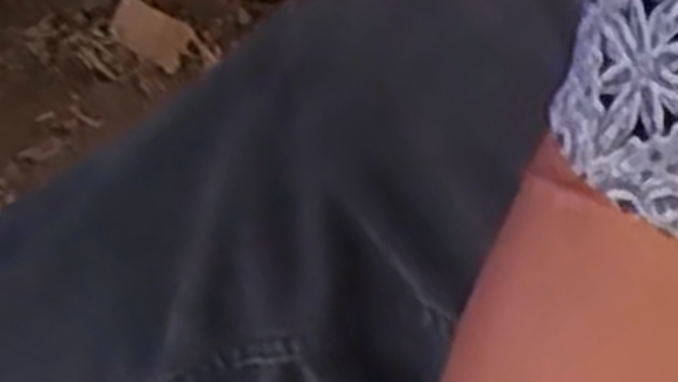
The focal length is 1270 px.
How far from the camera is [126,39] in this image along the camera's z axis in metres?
1.003

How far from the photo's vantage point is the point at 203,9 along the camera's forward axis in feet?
3.456

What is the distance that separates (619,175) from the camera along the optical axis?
26.7cm

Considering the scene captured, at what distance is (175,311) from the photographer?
0.487m

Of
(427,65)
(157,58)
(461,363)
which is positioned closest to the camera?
(461,363)

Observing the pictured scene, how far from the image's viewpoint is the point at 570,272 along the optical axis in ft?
0.898

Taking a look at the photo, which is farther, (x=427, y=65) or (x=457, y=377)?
(x=427, y=65)

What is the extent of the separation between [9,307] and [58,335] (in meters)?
0.025

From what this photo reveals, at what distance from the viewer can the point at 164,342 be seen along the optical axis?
492 mm

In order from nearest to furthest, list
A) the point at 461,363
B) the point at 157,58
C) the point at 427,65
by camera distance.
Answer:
the point at 461,363, the point at 427,65, the point at 157,58

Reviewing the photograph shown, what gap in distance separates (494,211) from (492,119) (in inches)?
1.31

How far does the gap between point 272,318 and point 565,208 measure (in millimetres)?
213

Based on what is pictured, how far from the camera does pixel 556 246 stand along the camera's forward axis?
0.278 meters

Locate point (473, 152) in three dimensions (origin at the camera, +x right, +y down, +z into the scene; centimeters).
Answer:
(4.7, -1.3, 44.0)

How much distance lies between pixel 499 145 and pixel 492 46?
3.9 centimetres

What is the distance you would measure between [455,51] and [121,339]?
0.173 m

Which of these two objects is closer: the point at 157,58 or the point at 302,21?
the point at 302,21

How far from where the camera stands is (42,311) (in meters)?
0.510

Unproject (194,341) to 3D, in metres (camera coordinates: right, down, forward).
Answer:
(-0.056, 0.058, 0.488)

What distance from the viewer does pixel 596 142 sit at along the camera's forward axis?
27.2 cm

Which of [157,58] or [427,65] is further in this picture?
[157,58]

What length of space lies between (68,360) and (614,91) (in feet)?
0.988

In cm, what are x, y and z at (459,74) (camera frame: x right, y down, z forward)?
(4.3, -4.2, 45.2)
